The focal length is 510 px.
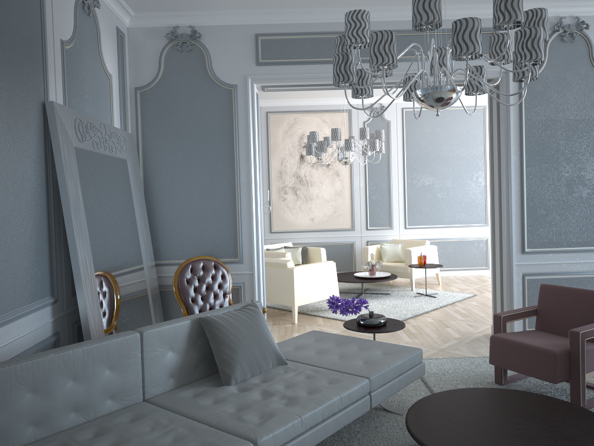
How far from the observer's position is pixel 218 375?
2.60 meters

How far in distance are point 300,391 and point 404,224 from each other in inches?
227

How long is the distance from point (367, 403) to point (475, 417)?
49 cm

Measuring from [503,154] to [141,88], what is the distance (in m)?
2.98

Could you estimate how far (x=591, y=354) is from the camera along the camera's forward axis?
3019 mm

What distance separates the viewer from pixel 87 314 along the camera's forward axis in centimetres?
267

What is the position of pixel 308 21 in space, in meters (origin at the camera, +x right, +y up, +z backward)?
(0.09, 1.54, -4.14)

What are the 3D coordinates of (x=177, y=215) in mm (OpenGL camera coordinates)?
(-966, -9, -4167)

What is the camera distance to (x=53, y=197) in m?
2.70

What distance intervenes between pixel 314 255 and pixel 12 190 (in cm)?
521

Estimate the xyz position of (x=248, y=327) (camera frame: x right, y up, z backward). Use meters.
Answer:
(-0.25, -0.58, -2.62)

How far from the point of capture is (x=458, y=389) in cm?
266

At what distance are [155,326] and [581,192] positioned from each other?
3.56m

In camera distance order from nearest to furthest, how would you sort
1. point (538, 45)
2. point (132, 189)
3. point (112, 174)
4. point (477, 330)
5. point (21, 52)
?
point (538, 45)
point (21, 52)
point (112, 174)
point (132, 189)
point (477, 330)

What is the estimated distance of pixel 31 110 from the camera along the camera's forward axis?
2.53 meters

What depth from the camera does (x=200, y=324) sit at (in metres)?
2.57

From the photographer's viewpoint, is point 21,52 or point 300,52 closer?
point 21,52

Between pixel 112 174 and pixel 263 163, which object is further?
pixel 263 163

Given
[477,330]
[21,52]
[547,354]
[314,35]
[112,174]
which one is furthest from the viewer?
[477,330]

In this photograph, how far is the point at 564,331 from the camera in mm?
3280

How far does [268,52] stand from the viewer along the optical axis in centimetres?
414

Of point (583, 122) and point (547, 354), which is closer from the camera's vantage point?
point (547, 354)

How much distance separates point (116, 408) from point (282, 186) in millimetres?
5767
